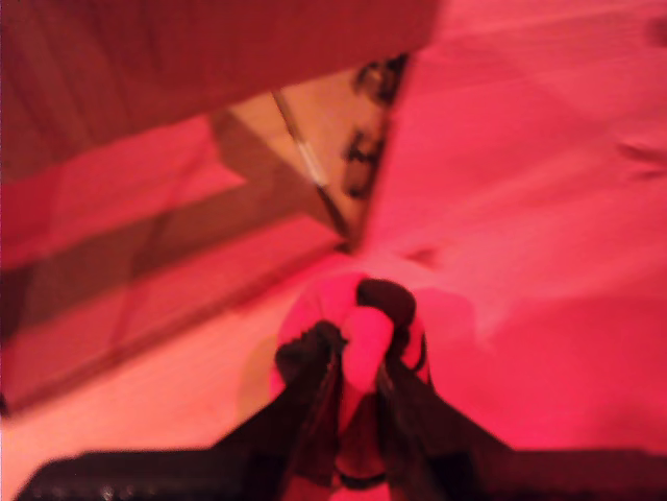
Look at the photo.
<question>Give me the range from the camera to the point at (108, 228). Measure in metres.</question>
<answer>Approximately 0.199m.</answer>
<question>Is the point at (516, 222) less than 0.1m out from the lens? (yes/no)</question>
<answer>No.</answer>
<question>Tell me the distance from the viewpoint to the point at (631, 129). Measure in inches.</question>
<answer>About 11.4in.</answer>
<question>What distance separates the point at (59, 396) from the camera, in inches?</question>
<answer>Roughly 6.9in from the viewpoint.</answer>
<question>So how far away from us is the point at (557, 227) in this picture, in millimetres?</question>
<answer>Around 247mm.</answer>
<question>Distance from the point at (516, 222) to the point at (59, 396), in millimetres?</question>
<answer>Approximately 218mm.</answer>
